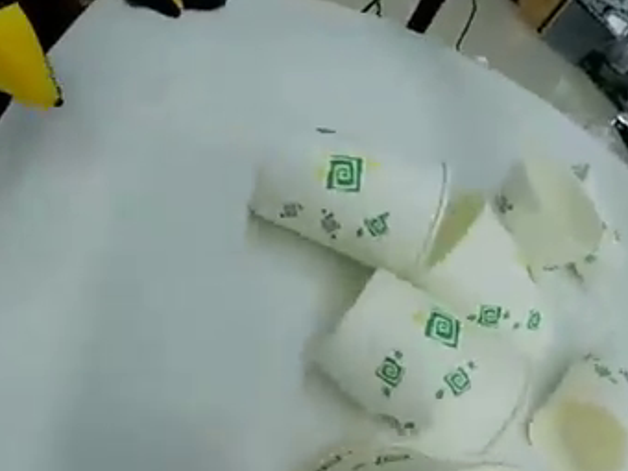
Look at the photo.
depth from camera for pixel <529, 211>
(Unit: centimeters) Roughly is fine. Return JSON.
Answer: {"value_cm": 19}
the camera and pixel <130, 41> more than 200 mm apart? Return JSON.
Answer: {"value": true}
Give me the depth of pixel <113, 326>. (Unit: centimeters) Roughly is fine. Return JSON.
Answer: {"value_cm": 16}
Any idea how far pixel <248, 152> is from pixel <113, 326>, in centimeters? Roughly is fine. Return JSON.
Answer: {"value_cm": 13}
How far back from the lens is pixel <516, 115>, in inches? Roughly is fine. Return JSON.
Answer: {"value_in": 16}
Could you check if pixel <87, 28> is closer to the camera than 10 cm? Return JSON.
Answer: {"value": false}
